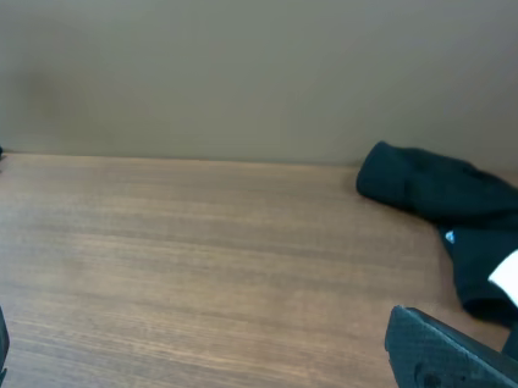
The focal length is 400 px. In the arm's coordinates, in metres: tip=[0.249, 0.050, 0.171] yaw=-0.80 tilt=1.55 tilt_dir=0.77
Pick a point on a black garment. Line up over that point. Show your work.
Black garment: pixel (490, 217)
Where the gripper would land: below the picture
Error right in the picture ≈ 0.276 m
Error up in the picture ≈ 0.267 m
Picture right, in the arm's axes = (cos(yaw), sin(yaw)) = (cos(-0.80), sin(-0.80)) = (0.697, -0.717)
Picture up, in the arm's axes = (-sin(yaw), cos(yaw)) = (0.717, 0.697)
Move = error right × picture right + error up × picture up = 0.276 × (0.697, -0.717) + 0.267 × (0.717, 0.697) = (0.384, -0.012) m
Goal = tip + move = (0.249, 0.050) + (0.384, -0.012) = (0.633, 0.038) m
Distance to move = √(0.384² + (-0.012)²) = 0.384 m
Lined up before the move (within 0.02 m)? 0.384 ≥ 0.02, so no
